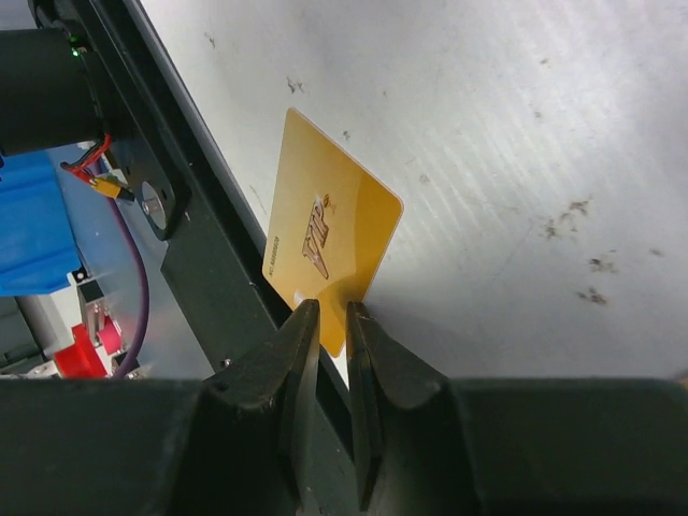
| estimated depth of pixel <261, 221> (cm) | 18 |
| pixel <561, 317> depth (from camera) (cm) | 9 |
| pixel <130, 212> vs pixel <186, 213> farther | pixel <130, 212> |
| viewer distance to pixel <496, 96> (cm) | 9 |
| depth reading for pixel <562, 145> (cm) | 8 |
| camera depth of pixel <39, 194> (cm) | 53 |
